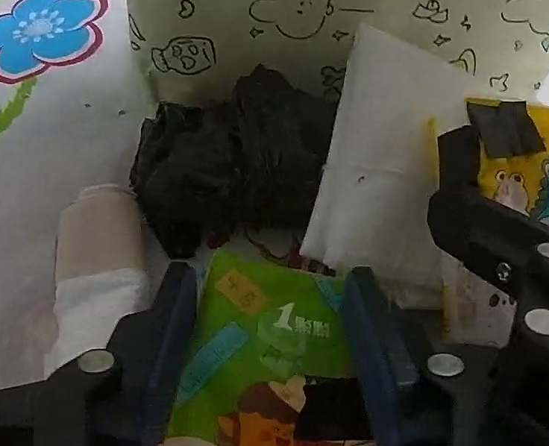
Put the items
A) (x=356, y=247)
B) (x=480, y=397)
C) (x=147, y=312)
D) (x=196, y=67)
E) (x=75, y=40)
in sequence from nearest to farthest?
(x=480, y=397) < (x=147, y=312) < (x=356, y=247) < (x=196, y=67) < (x=75, y=40)

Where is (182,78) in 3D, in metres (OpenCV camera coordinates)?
(-0.034, -0.053, 0.162)

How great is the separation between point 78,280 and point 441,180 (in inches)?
4.44

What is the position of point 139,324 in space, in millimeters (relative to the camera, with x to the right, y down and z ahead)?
(-28, 22, 94)

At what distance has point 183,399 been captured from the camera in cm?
10.3

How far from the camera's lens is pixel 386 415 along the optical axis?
2.98 inches

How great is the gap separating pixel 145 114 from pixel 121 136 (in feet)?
0.05

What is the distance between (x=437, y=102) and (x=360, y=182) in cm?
4.2

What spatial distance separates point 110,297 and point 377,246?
7.8 centimetres

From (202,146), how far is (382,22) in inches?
3.21

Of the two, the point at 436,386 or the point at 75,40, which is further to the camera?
the point at 75,40

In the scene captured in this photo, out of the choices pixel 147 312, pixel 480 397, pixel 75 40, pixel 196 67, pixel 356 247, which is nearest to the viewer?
pixel 480 397

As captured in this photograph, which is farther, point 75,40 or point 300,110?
point 75,40

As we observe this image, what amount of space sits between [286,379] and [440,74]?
0.11m

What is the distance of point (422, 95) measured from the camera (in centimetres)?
14.5

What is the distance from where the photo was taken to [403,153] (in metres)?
0.14

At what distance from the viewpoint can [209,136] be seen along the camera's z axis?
14.5 cm

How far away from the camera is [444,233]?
0.12 meters

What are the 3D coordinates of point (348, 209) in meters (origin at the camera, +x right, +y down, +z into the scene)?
(0.022, -0.004, 0.133)

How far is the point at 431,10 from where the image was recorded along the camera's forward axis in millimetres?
153

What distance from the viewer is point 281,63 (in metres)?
0.17

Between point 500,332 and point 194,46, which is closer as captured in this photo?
point 500,332

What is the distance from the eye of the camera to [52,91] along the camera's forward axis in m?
0.19
